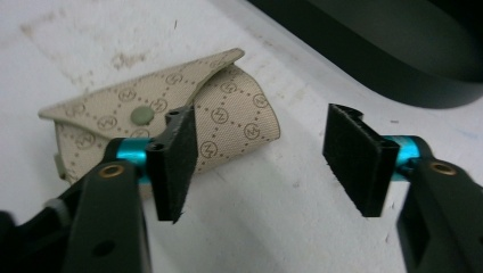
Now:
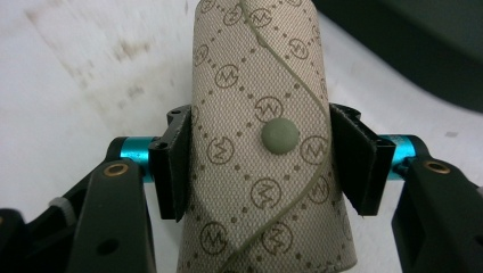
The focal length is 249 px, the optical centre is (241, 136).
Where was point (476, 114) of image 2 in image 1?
[410, 106]
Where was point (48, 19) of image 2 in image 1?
[44, 33]
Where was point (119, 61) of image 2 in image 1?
[117, 70]
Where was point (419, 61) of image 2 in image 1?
[367, 67]
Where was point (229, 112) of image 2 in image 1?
[229, 105]
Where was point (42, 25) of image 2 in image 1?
[38, 38]
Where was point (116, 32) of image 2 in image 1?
[113, 45]
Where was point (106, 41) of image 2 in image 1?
[104, 53]
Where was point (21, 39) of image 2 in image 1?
[17, 50]
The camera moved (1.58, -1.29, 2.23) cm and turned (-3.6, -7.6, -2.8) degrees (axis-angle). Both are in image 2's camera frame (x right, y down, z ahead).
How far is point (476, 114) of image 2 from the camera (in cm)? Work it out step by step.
In image 1: (410, 106)
Lens distortion: small
Corrected for the turn = (410, 106) rotated by (3.6, 7.6, 2.8) degrees = (467, 96)
Shift in y = 96 - 114 = -18 px
Pixels from centre = 96 - 136 = -40 px
Depth = (focal length * move down - pixels from centre * move ahead) / shift = (249 * (-1.29) - (-40) * 2.23) / (-18) = (-321.21 - (-89.2)) / (-18) = -232.01 / (-18) = 12.9 cm
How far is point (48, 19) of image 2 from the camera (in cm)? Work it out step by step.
In image 1: (44, 33)
Lens distortion: small
Corrected for the turn = (44, 33) rotated by (3.6, 7.6, 2.8) degrees = (93, 16)
Shift in x = 93 - 48 = 45 px
Pixels from centre = 93 - 241 = -148 px
Depth = (focal length * move right - pixels from centre * move ahead) / shift = (249 * 1.58 - (-148) * 2.23) / 45 = (393.42 - (-330.04)) / 45 = 723.46 / 45 = 16.1 cm
